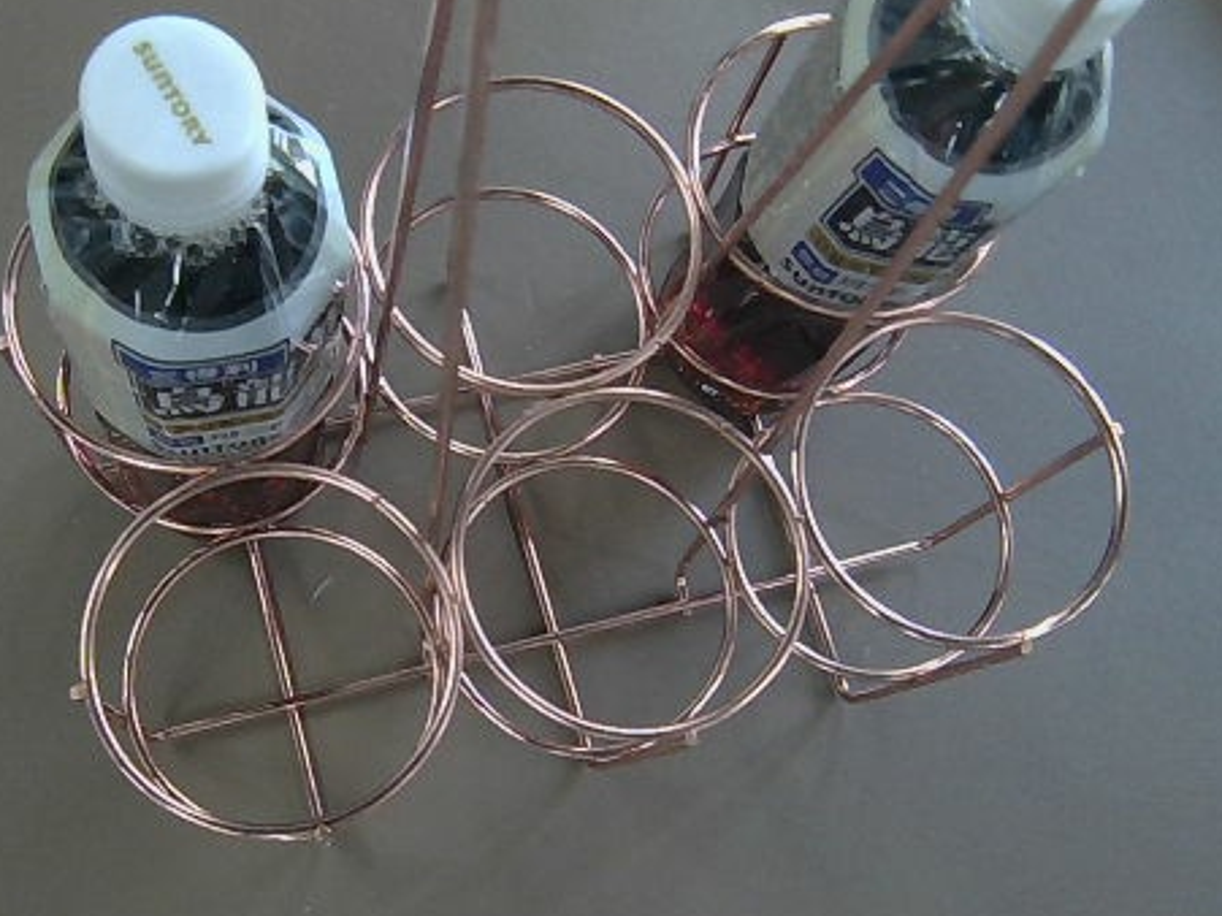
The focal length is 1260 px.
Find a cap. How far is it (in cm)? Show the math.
Location: (172, 93)
Edge pixels: (173, 17), (173, 234)
Apparent span = 234 - 17 = 217 px
Actual span: about 3.4 cm
Depth = focal length * actual span / apparent span = 1260 * 3.4 / 217 = 19.7 cm
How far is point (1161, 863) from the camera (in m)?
0.415
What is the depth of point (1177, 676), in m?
0.430
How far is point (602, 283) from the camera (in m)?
0.440
